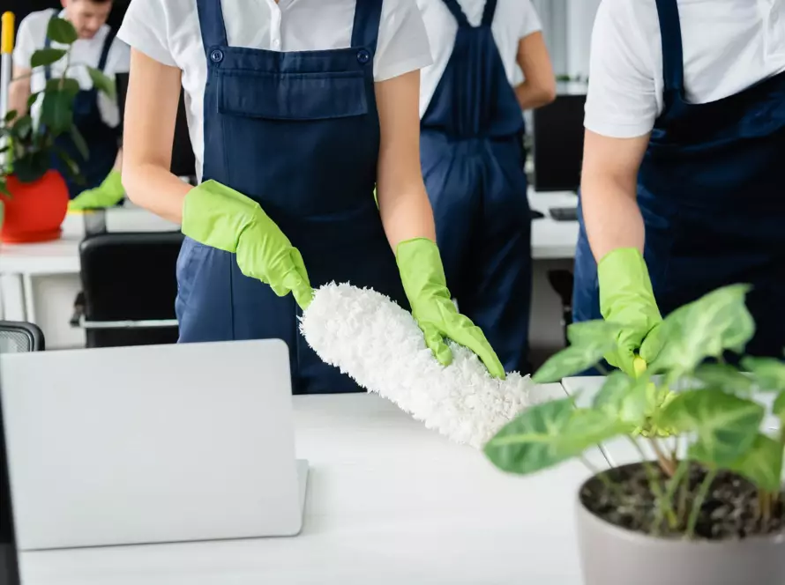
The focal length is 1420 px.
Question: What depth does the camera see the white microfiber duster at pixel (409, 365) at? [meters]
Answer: About 2.032 meters

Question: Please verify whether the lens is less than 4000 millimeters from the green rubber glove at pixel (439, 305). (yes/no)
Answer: Yes

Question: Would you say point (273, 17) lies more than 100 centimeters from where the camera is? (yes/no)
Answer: Yes

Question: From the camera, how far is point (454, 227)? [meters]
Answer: About 3.356 meters

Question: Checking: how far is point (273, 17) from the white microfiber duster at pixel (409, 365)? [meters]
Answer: About 0.745 meters

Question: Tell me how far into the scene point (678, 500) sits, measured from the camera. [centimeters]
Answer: About 154.5 centimeters

